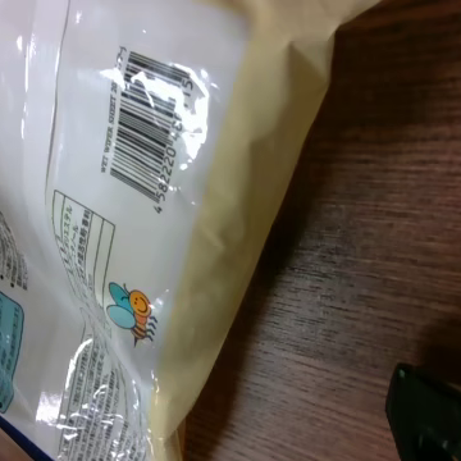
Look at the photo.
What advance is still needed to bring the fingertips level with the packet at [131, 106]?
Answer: About 1.0 centimetres
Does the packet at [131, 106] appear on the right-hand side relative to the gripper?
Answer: No
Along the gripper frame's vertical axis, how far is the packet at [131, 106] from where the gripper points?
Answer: Up 5.9 centimetres
